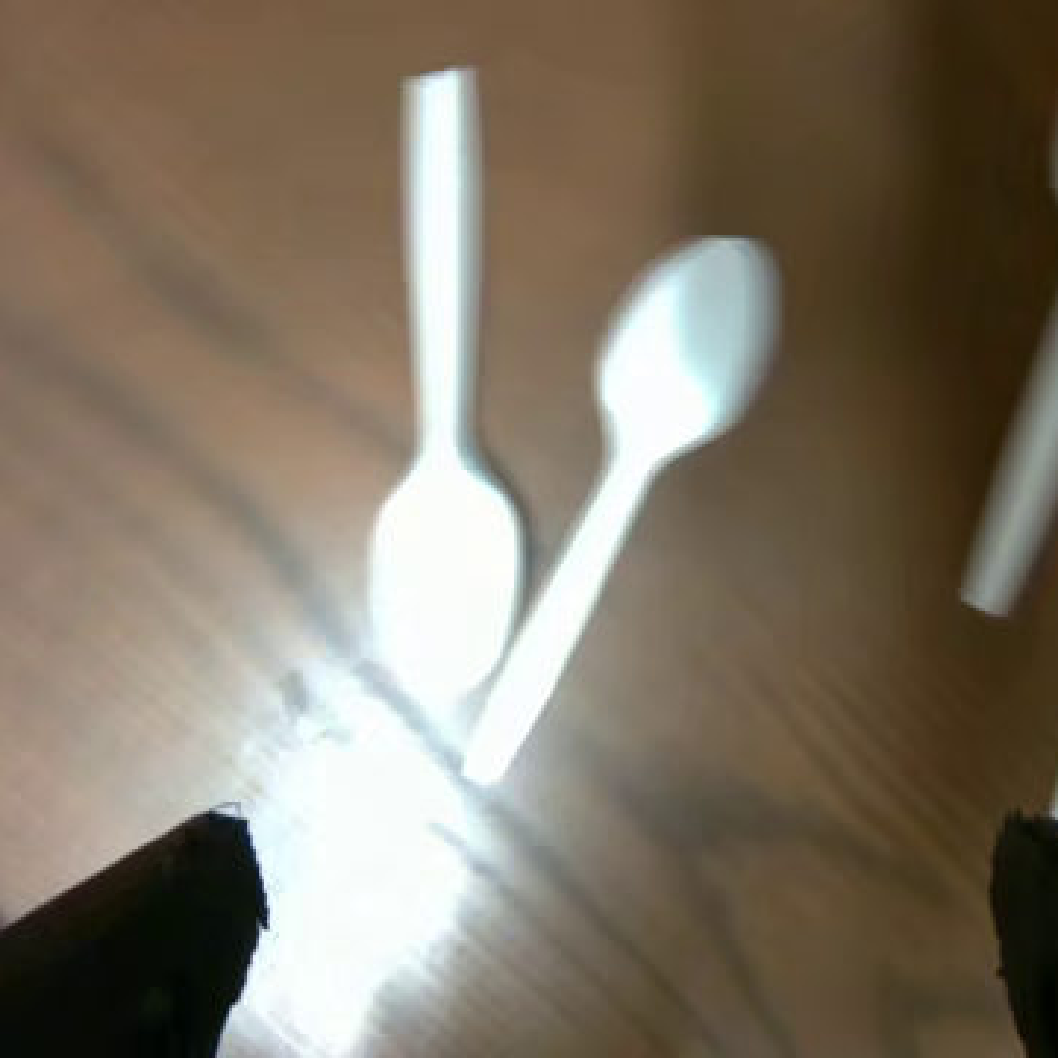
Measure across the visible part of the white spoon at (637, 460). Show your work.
Physical size ≈ 17.0 cm
Edge pixels: (493, 779), (739, 238)
Apparent size = √((739 − 493)² + (779 − 238)²) = 594 px
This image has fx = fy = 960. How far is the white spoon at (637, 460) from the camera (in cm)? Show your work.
Depth = focal length × physical size / apparent size = 960 × 17.0 / 594 = 27.5 cm
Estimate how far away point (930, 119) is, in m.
0.26
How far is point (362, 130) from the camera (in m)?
0.26
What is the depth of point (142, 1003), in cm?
7.8
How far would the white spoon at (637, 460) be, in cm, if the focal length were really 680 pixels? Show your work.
Depth = focal length × physical size / apparent size = 680 × 17.0 / 594 = 19.5 cm
